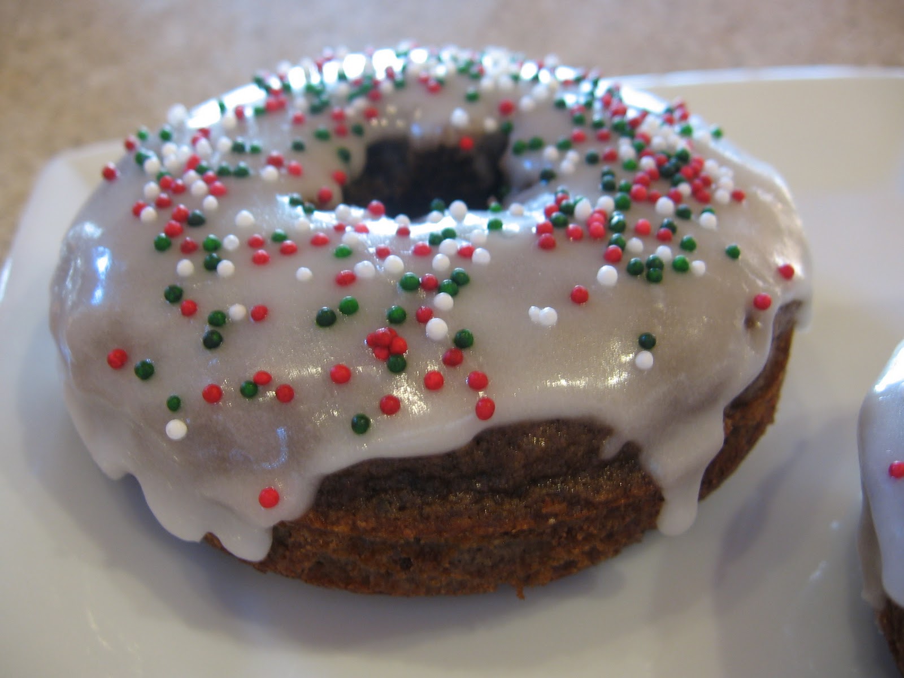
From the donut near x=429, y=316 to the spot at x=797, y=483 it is 5.3 cm.
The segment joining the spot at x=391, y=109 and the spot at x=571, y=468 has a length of 5.8 cm.
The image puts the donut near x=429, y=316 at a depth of 12.5 cm.
